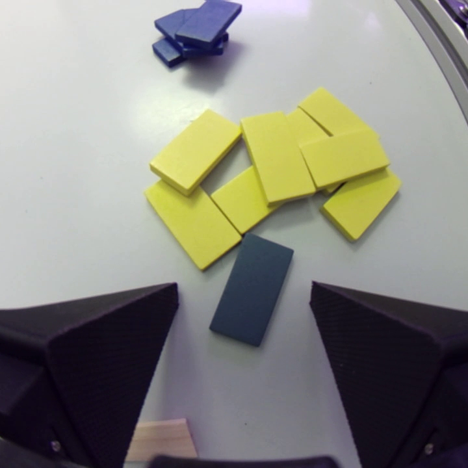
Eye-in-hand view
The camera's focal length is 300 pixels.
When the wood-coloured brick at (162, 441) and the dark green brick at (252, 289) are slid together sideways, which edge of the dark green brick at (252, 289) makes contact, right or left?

Left.

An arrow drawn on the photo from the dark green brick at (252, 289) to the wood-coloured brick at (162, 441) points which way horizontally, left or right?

Left.

